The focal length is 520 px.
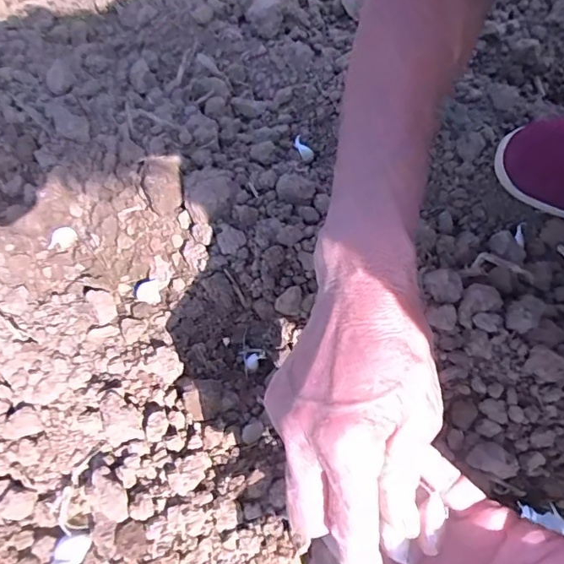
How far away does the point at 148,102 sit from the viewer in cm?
50.6

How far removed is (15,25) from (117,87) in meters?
0.167

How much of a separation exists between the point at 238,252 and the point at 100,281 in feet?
0.397

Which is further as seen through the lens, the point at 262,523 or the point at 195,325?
the point at 195,325

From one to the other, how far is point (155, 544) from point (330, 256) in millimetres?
219

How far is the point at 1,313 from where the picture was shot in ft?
1.305

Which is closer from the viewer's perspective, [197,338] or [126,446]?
[126,446]

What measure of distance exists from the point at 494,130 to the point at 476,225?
0.093 meters

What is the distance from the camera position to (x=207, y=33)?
536 millimetres

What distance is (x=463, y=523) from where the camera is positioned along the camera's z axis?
25.6 cm

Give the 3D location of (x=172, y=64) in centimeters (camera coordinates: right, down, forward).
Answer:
(-11.5, -22.9, 54.9)

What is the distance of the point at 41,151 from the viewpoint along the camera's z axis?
0.479 meters

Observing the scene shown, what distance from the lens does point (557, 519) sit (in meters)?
0.330

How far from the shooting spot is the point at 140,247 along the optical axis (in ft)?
1.426

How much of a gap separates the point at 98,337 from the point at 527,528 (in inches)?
11.91

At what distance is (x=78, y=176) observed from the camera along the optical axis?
0.470 meters

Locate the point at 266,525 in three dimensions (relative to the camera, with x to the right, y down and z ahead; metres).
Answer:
(-0.009, 0.147, 0.318)

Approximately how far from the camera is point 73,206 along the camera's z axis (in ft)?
1.545

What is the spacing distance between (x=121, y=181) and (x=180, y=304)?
124 millimetres

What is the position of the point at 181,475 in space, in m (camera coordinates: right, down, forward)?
(-0.062, 0.119, 0.323)

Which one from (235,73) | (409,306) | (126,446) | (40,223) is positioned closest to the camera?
(409,306)

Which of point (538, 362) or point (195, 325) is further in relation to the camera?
point (195, 325)

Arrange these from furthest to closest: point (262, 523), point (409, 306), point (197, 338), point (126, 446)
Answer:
point (197, 338) → point (126, 446) → point (262, 523) → point (409, 306)
